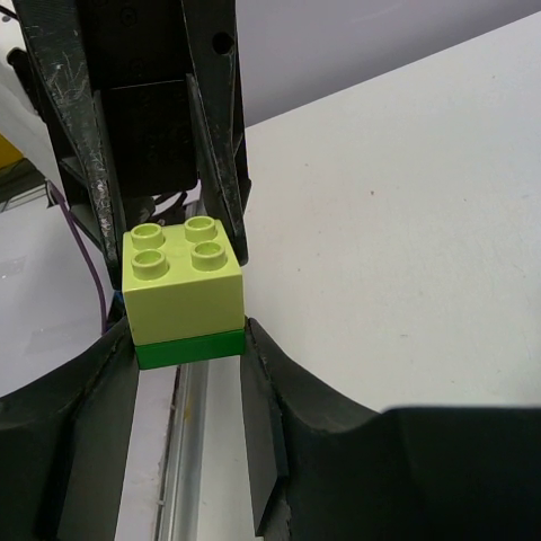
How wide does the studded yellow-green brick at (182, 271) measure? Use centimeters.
3.1
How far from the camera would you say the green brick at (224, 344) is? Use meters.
0.128
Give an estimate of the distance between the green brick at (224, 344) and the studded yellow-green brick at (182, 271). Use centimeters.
2.6
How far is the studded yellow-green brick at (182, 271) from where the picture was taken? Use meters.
0.119
